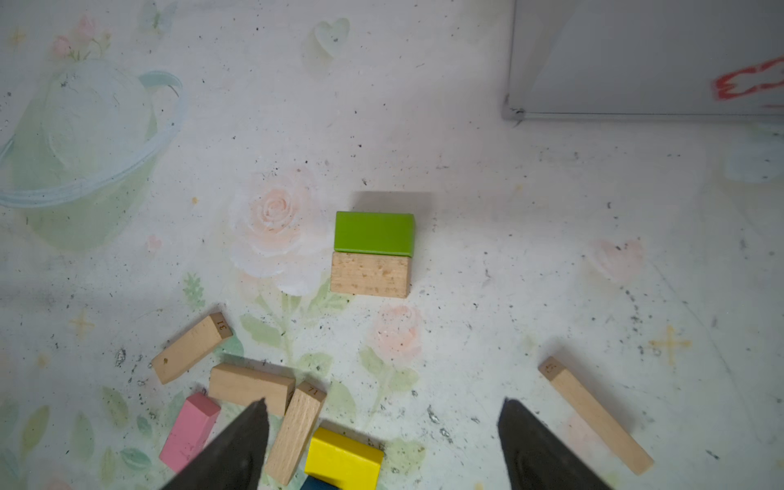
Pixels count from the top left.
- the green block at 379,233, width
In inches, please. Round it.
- roughly 1in
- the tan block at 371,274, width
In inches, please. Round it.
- roughly 1in
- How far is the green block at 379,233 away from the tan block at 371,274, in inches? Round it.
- Around 1in.
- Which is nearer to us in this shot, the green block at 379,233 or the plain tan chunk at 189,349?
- That's the green block.
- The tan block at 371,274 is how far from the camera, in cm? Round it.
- Maybe 21cm.
